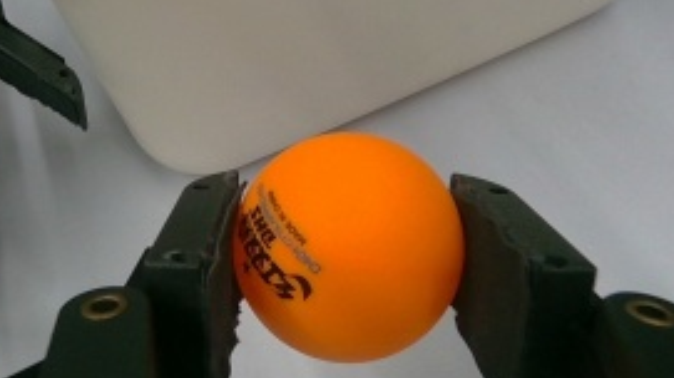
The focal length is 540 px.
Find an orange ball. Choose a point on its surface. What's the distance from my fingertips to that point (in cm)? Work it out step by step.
Where the fingertips would meet: at (332, 205), depth: about 11.2 cm
Orange ball: at (346, 242), depth: about 6.9 cm
Forward = object depth - fingertip depth = 6.9 - 11.2 = -4.3 cm
Right of the fingertips: about -0.2 cm
Down from the fingertips: about 0.2 cm
Straight-line distance = sqrt(forward^2 + right^2 + down^2) = sqrt((-4.3)^2 + (-0.2)^2 + 0.2^2) = 4.3 cm
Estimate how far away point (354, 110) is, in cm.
22.2
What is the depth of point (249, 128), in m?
0.20
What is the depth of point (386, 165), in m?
0.07
